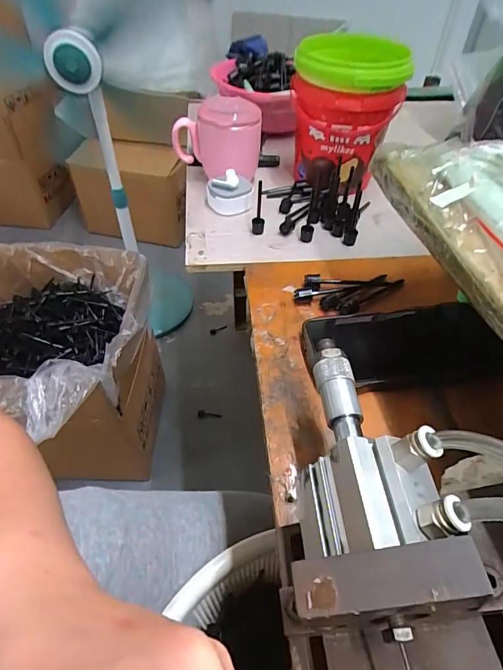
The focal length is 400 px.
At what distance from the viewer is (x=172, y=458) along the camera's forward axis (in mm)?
1014

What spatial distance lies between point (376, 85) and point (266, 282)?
0.824 ft

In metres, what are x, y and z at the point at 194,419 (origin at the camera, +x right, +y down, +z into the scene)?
(-0.155, 0.230, 1.095)

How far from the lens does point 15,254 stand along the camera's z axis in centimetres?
90.1

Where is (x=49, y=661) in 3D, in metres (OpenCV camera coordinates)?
(-0.056, 0.091, 0.112)

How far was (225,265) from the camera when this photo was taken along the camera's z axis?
1.458 ft

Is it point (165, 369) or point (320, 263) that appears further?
point (165, 369)

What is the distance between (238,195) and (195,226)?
6.8cm

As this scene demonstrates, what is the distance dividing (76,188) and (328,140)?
4.664ft

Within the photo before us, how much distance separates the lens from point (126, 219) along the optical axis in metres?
1.146

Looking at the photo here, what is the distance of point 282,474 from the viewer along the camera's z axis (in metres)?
0.281

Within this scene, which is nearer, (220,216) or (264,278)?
(264,278)

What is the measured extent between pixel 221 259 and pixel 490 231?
27.0 cm

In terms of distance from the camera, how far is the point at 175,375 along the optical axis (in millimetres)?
1200

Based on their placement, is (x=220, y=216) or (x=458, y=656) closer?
(x=458, y=656)

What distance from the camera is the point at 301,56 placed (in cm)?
47.7

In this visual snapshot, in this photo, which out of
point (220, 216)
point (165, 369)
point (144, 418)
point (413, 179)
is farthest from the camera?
point (165, 369)

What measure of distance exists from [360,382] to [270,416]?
0.077m

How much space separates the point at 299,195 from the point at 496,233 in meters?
0.325

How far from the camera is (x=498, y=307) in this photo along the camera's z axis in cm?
20.8

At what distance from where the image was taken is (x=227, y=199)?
1.631 ft

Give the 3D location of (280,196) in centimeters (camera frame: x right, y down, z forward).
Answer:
(3.8, -18.2, 52.9)

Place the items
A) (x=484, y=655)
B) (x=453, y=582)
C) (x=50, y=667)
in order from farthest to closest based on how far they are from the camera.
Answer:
1. (x=484, y=655)
2. (x=453, y=582)
3. (x=50, y=667)
